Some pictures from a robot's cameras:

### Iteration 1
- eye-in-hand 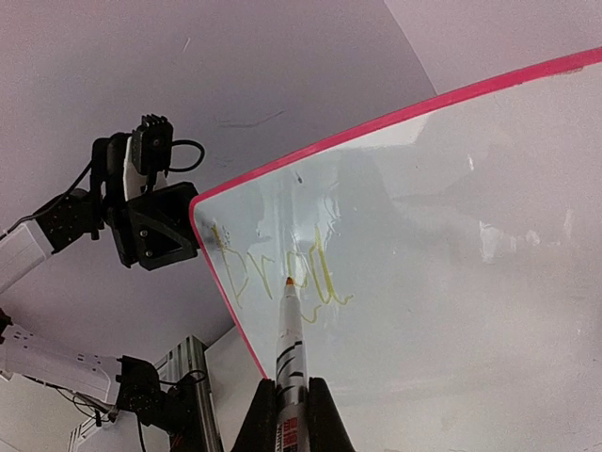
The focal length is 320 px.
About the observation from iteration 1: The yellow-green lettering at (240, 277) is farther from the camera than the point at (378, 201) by 10.9 cm.

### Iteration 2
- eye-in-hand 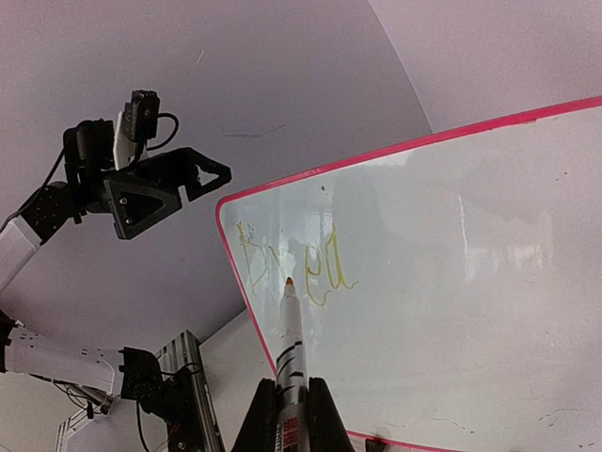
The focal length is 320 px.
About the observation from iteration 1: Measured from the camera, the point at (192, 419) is 46.6 cm away.

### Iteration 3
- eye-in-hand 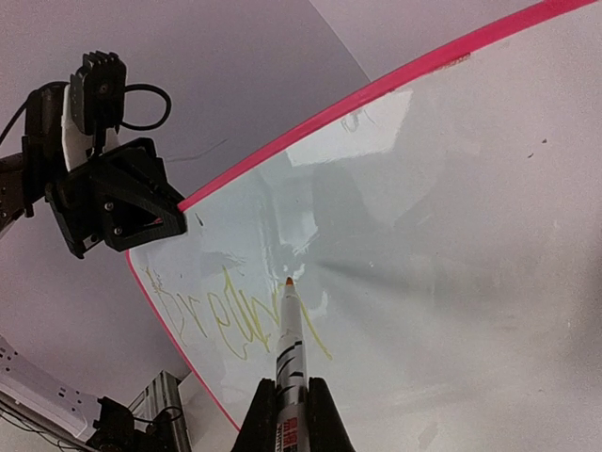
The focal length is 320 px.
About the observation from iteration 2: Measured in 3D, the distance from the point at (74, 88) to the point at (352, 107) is 55.1 cm.

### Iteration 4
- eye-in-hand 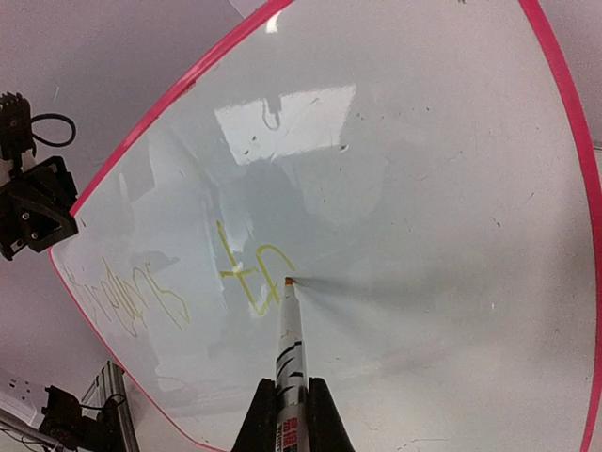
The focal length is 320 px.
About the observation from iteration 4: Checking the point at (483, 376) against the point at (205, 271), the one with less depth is the point at (483, 376).

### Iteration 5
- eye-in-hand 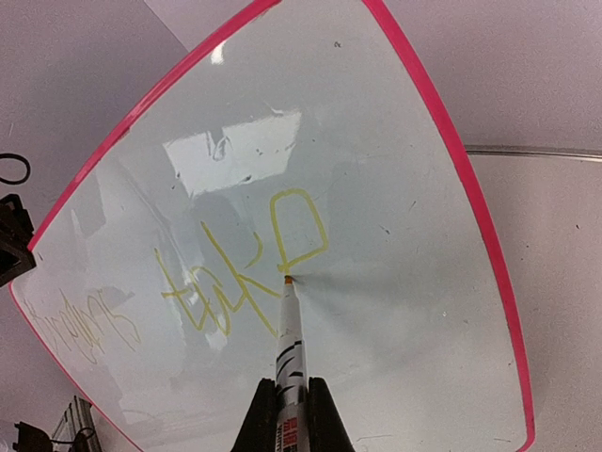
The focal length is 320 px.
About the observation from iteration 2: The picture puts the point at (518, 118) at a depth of 14.3 cm.
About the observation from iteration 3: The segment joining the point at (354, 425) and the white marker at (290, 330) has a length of 12.0 cm.
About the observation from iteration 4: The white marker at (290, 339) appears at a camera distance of 10.4 cm.
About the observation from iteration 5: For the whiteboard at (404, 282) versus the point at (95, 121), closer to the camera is the whiteboard at (404, 282).
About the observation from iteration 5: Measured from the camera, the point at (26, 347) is 47.1 cm away.
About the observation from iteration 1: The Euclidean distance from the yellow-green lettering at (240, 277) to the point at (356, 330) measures 11.3 cm.
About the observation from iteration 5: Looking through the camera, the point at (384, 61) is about 9.5 cm away.
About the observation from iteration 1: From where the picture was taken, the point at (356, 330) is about 20.9 cm away.
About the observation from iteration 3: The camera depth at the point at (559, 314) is 9.1 cm.
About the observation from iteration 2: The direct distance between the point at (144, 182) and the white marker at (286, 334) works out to 23.1 cm.
